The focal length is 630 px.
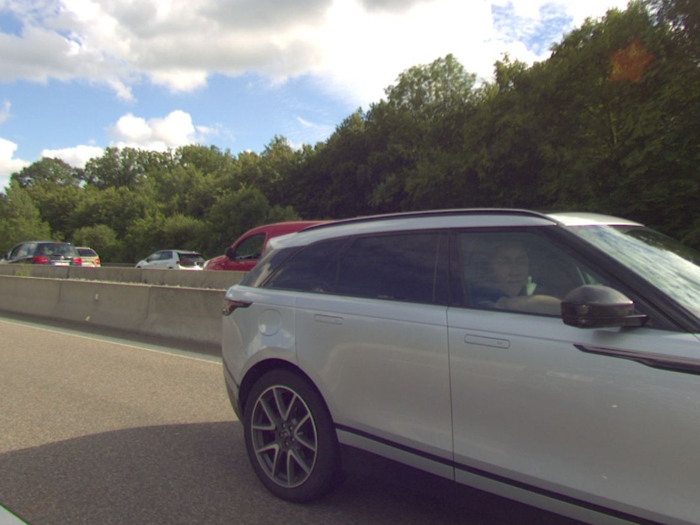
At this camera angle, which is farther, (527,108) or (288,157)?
(288,157)

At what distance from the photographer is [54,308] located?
42.9 feet

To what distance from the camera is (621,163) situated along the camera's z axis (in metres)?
39.0

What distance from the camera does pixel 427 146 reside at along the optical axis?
50.9 m

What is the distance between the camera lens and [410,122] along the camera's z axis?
53.5 m

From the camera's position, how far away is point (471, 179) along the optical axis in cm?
4496

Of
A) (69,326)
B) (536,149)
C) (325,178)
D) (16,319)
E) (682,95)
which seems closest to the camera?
(69,326)

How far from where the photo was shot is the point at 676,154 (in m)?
36.4

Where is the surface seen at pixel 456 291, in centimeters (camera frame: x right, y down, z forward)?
(74, 19, 434)

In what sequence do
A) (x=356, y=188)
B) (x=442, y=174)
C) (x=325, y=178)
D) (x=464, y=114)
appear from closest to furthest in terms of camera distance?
1. (x=442, y=174)
2. (x=464, y=114)
3. (x=356, y=188)
4. (x=325, y=178)

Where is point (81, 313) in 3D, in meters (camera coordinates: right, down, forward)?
(-5.19, 0.95, 12.23)

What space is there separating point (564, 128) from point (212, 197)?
38630 mm

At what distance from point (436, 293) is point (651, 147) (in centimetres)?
3788

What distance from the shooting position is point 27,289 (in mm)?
14164

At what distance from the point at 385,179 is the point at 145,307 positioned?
151 feet

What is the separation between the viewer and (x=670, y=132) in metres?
39.2

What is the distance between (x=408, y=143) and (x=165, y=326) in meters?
47.0

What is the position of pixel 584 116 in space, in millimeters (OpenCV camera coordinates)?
(16242, -9807, 42675)

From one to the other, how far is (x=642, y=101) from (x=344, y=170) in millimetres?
25903

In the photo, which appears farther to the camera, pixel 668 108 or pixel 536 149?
pixel 536 149

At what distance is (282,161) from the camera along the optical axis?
71.8m

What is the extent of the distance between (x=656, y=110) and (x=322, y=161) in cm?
2981

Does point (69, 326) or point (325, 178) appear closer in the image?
point (69, 326)
